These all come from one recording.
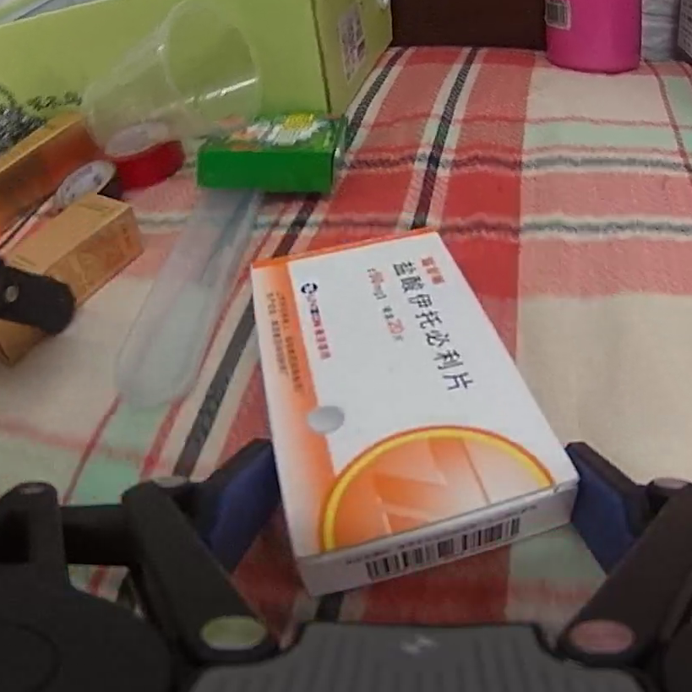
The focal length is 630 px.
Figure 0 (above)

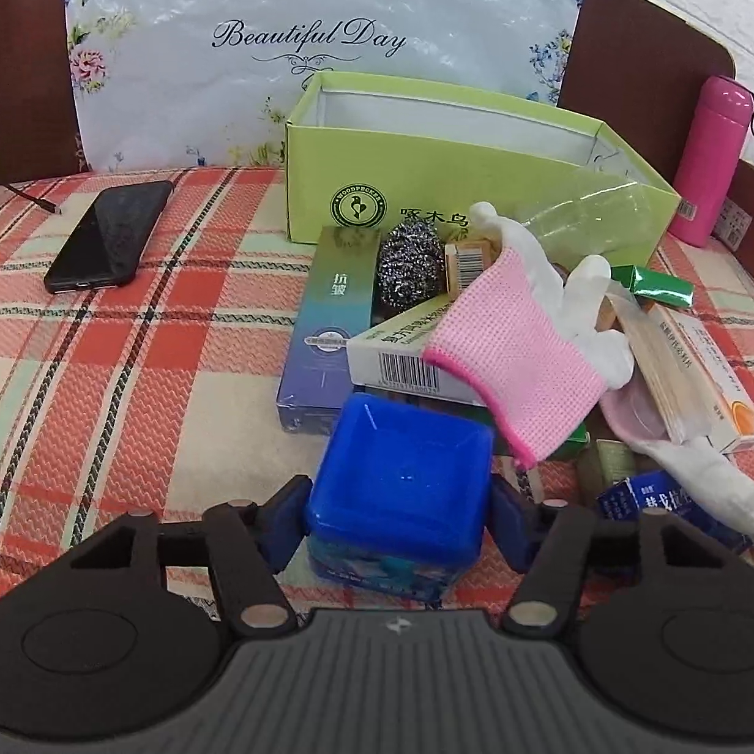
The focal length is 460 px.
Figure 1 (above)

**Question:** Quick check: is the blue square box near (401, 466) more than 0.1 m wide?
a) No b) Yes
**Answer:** a) No

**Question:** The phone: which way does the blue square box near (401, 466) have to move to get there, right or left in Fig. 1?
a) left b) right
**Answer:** a) left

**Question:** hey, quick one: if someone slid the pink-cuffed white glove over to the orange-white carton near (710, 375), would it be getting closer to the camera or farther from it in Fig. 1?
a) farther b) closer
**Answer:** a) farther

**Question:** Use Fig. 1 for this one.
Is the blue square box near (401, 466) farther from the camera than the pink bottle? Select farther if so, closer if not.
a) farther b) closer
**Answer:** b) closer

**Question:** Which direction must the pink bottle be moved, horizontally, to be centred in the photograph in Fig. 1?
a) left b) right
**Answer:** a) left

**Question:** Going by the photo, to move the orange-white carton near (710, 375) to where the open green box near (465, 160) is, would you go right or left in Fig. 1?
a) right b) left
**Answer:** b) left

